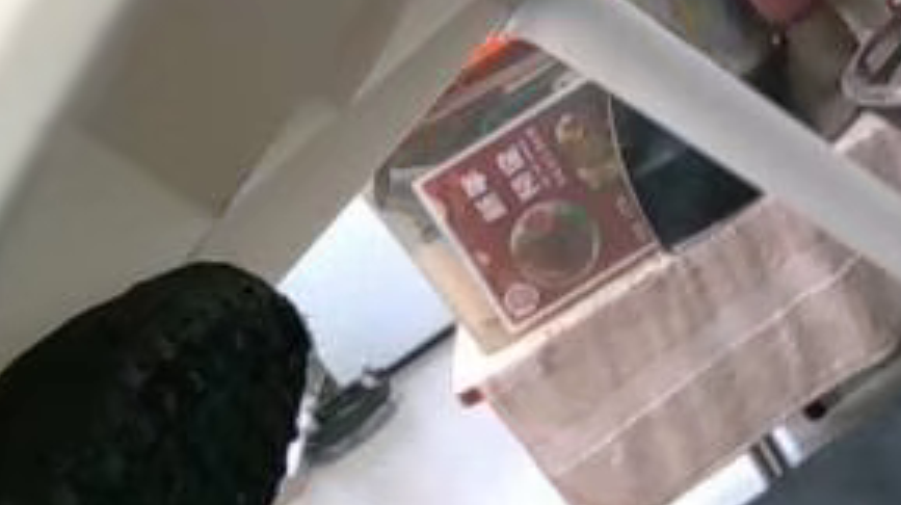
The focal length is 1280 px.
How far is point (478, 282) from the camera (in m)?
1.266
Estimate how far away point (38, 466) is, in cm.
6.7
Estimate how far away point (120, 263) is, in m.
0.084
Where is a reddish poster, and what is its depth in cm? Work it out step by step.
Pixel: (534, 207)
Edge pixels: (503, 129), (599, 282)
Span in pixels = √((599 − 503)² + (282 − 129)²) = 181 px
True span ≈ 18.2 cm
Depth = focal length × true span ÷ span in pixels = 1280 × 18.2 ÷ 181 = 128.7 cm
